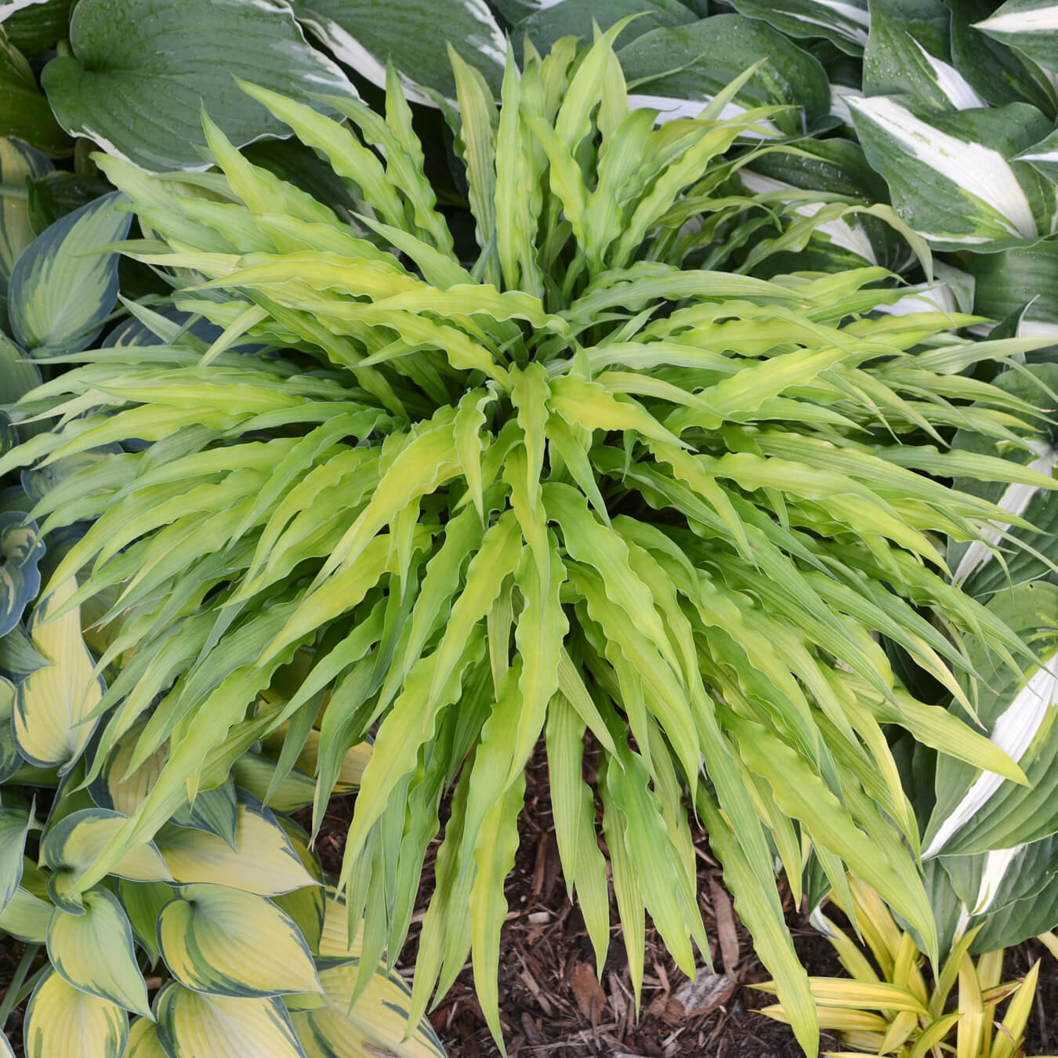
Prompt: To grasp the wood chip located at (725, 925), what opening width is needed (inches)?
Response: 0.5

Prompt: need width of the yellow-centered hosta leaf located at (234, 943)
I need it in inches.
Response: 2.5

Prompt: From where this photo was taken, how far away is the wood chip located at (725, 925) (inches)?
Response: 35.5

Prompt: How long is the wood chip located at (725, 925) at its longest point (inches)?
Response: 2.8

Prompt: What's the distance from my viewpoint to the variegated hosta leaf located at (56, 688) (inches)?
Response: 30.0

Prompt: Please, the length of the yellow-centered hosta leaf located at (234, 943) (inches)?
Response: 4.0

